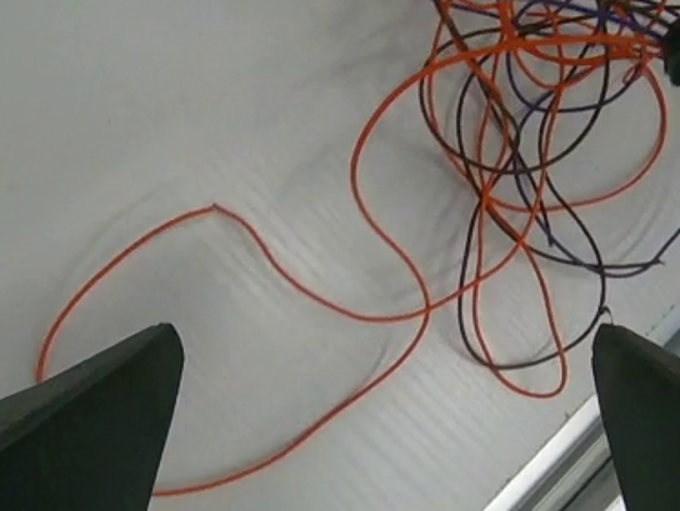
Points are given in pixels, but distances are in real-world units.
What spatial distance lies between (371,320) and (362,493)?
0.067 meters

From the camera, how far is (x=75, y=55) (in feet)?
0.868

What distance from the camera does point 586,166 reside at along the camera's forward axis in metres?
0.303

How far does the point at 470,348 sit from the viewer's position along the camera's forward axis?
28.8cm

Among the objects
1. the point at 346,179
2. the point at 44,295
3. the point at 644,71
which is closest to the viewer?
the point at 44,295

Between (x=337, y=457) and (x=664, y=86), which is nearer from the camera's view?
(x=337, y=457)

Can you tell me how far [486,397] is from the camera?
0.947ft

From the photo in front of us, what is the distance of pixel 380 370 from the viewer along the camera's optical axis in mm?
280

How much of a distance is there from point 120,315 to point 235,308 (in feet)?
0.133

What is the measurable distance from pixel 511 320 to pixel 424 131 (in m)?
0.086

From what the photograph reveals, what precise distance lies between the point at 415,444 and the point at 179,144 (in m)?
0.147

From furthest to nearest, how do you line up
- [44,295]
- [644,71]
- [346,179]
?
[644,71], [346,179], [44,295]

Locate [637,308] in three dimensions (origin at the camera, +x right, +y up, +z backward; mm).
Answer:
(131, -23, -305)

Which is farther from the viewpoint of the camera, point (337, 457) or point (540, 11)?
point (540, 11)

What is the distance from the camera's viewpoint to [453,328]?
0.287 metres

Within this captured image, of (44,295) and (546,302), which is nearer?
(44,295)

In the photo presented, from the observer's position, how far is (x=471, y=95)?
29.4cm

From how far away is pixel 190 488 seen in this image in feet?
0.866

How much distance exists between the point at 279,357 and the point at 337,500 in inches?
2.37

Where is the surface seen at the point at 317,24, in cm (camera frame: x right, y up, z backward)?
(-0.9, 9.1, -28.3)

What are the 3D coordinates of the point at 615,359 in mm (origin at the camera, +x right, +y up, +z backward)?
(53, -20, -134)

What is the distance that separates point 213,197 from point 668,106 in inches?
8.09

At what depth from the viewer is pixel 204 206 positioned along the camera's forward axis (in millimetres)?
270
